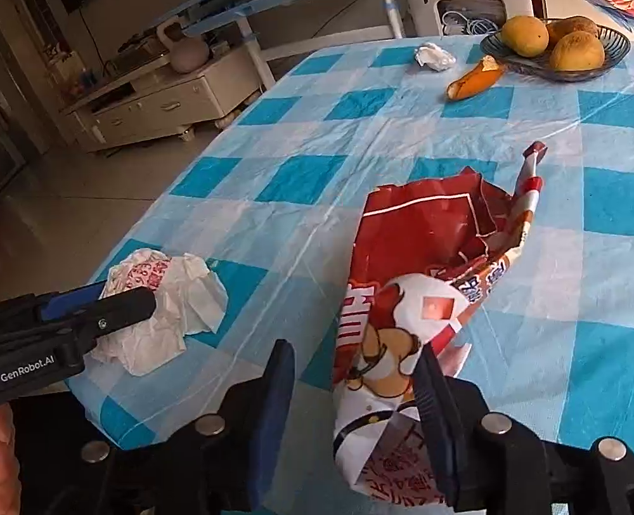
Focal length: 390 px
depth from camera for point (178, 370)
Answer:
19cm
For this image, determine the depth of point (442, 135).
Answer:
26cm
What's the z-distance of point (264, 401) from the camera?
Answer:
8cm
